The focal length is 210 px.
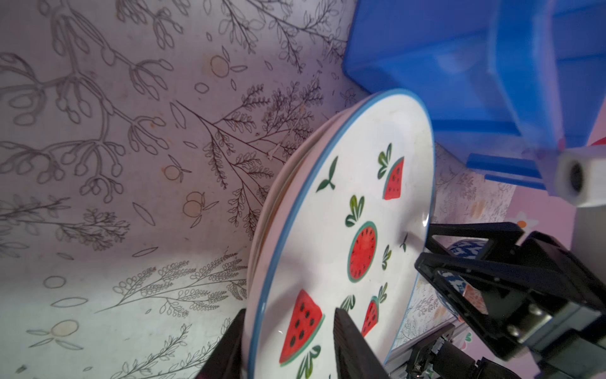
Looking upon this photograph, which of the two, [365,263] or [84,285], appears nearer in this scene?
[84,285]

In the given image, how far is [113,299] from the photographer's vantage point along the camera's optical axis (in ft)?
0.345

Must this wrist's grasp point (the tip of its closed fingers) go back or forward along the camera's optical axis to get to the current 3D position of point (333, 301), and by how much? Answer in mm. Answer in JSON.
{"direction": "forward", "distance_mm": 41}

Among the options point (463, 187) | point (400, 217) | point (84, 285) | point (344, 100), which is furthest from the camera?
point (463, 187)

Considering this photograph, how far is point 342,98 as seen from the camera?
0.510ft

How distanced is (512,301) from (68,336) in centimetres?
26.5

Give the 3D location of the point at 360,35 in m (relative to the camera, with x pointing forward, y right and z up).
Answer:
(0.132, 0.041, 0.095)

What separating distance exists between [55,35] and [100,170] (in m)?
0.046

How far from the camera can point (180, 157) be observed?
10.6cm

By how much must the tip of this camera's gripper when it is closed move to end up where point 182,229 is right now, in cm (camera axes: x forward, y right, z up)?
(2.1, -6.0, 3.5)

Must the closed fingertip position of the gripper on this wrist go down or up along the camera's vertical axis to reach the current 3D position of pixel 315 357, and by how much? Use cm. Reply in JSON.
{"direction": "down", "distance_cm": 3.9}

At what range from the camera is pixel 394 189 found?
0.164 m

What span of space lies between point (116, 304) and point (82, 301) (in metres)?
0.014

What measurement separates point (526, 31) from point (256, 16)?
110 mm

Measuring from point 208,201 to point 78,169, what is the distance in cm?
5.3

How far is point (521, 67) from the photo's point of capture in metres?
0.076

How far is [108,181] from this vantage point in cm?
9.3

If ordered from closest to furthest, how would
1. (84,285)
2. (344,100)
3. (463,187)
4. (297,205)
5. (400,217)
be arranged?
(297,205), (84,285), (344,100), (400,217), (463,187)

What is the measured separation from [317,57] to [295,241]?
111 mm

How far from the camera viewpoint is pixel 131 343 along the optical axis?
4.53 inches

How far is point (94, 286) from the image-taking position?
3.92 inches

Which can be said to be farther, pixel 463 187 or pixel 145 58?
pixel 463 187

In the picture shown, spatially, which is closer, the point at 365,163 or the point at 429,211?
the point at 365,163

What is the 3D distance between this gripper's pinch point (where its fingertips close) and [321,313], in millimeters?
38

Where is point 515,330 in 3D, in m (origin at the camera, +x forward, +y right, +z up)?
(0.146, 0.153, -0.085)

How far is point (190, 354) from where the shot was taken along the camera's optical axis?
5.39 inches

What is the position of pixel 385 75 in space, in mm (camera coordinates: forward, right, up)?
(130, 56, 71)
